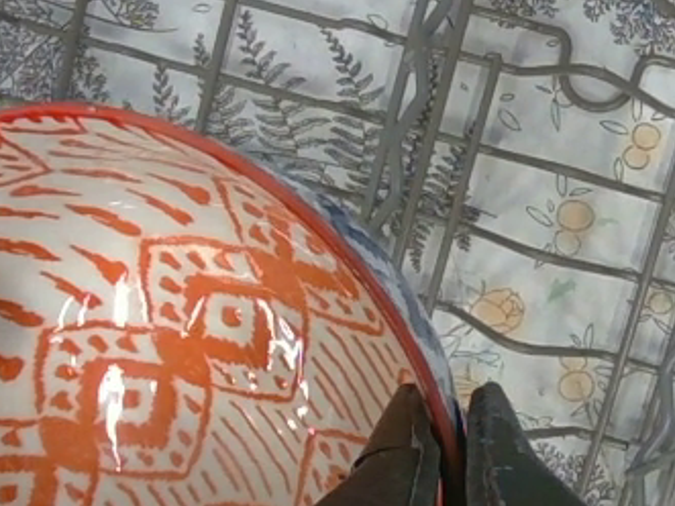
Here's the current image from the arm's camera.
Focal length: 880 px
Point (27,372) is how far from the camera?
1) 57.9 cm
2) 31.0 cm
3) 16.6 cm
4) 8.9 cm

3)

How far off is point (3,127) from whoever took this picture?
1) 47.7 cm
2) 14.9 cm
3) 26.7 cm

2)

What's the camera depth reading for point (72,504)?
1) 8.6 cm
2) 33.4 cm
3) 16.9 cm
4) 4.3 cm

3)

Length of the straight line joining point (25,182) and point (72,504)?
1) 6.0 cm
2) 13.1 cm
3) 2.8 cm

1)

